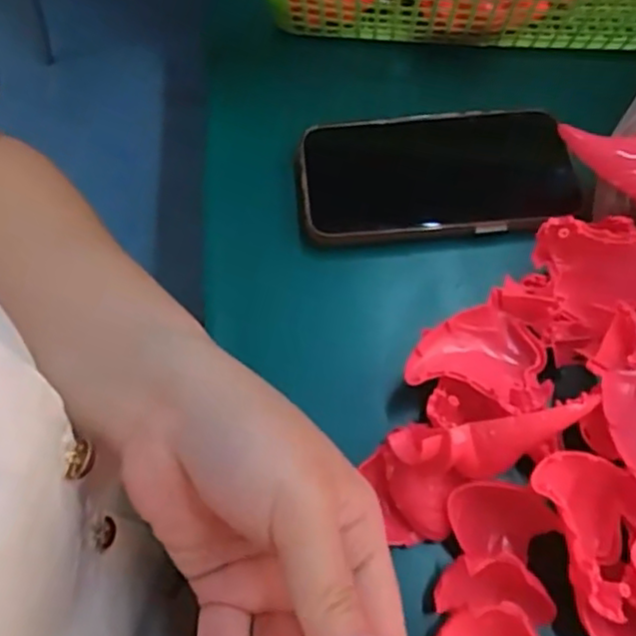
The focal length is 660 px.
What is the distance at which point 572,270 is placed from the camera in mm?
320

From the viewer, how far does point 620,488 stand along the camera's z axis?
282 mm

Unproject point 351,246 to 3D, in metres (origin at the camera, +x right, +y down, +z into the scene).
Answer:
(0.018, -0.040, 0.349)

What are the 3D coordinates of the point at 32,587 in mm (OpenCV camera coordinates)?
(-88, 81, 221)

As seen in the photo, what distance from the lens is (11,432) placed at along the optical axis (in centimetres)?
20.7

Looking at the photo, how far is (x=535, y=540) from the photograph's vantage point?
29.3 cm

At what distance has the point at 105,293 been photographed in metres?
0.278

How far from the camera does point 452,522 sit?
0.287 metres

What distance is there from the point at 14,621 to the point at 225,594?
0.067m

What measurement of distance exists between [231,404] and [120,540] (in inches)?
4.67

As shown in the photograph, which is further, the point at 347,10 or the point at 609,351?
the point at 347,10

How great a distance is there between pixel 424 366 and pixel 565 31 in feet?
0.721

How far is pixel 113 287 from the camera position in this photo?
282mm

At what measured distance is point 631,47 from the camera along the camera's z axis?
0.373m

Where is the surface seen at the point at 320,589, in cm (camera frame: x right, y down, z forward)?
(0.1, 7.7, 20.8)

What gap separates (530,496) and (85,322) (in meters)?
0.191

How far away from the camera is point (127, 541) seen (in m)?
0.313

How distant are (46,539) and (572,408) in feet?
0.624

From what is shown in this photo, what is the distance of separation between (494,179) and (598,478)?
10.23 inches
